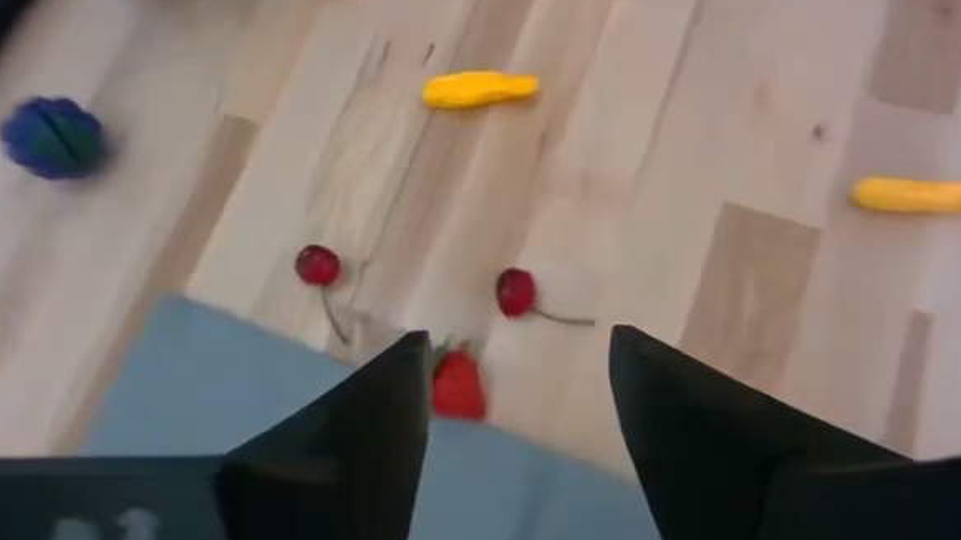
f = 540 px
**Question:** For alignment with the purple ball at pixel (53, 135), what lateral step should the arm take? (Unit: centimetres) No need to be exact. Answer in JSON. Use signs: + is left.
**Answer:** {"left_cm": 25}

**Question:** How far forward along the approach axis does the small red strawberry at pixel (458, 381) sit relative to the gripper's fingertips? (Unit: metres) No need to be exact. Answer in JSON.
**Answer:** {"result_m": 0.12}

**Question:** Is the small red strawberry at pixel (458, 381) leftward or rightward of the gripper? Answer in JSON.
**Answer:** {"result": "left"}

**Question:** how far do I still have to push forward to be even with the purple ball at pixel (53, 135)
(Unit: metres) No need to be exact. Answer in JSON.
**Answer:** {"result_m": 0.21}

